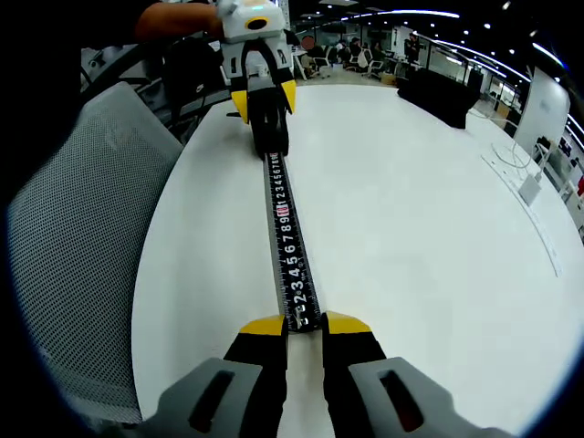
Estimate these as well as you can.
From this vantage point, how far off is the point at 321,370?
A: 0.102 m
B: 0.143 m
A
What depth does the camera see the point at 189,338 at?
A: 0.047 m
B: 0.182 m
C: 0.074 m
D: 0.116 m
D
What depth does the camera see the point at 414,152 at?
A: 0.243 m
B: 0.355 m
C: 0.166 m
A
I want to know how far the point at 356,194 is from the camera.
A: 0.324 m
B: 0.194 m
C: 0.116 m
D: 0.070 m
B
